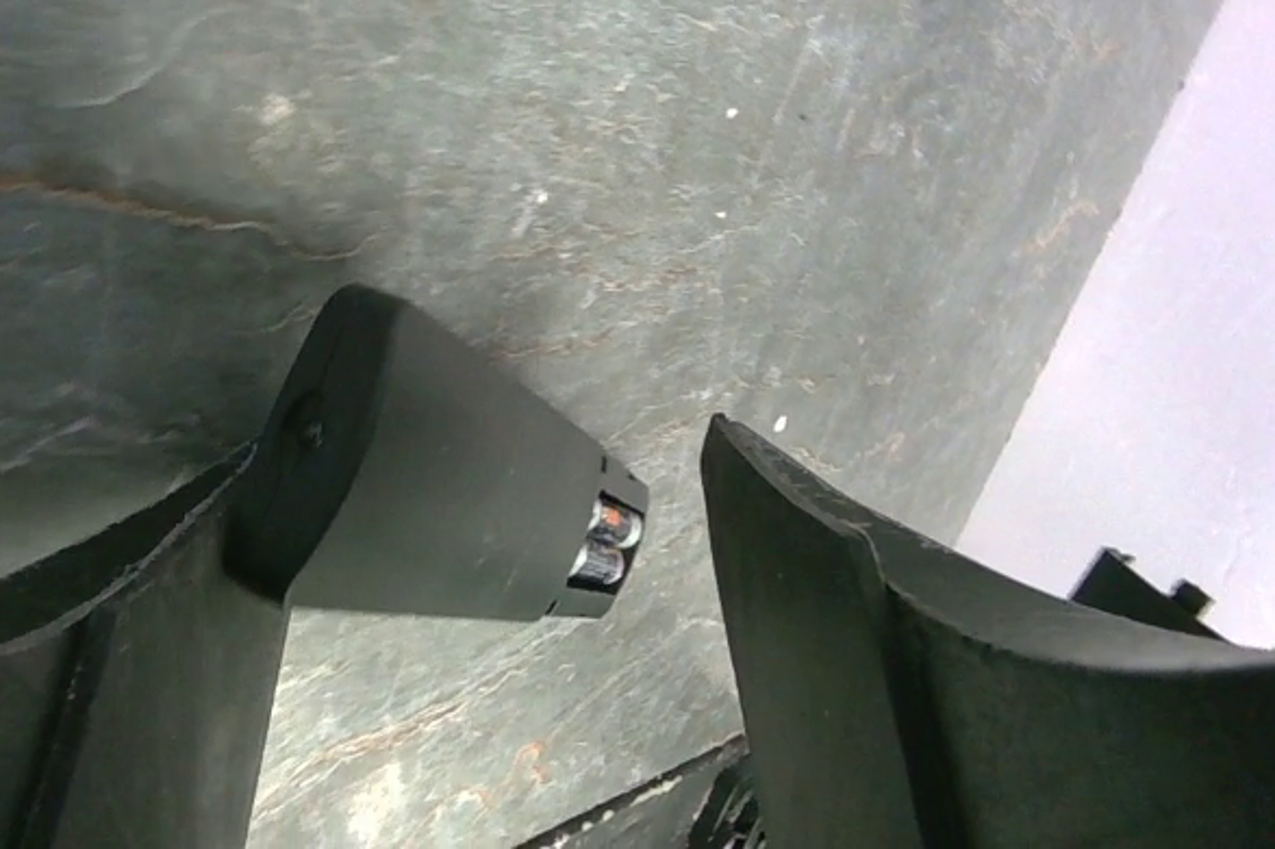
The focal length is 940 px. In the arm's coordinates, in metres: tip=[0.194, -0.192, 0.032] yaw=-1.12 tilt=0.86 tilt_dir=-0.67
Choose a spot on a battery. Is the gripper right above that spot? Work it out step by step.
Battery: at (613, 522)
Going straight down, the gripper lands at: (502, 451)
Offset right in the image ~ 0.044 m
Offset up in the image ~ -0.050 m
Image right, in the arm's axes = (cos(yaw), sin(yaw)) = (cos(-1.12), sin(-1.12)) = (0.436, -0.900)
Image up, in the arm's axes = (-sin(yaw), cos(yaw)) = (0.900, 0.436)
Move = offset right * image right + offset up * image up = 0.044 * (0.436, -0.900) + (-0.050) * (0.900, 0.436) = (-0.026, -0.061) m
New position = tip + move = (0.194, -0.192) + (-0.026, -0.061) = (0.168, -0.253) m
Distance to move = sqrt((-0.026)**2 + (-0.061)**2) = 0.066 m
Lined up (within 0.02 m)? 0.066 >= 0.02, so no
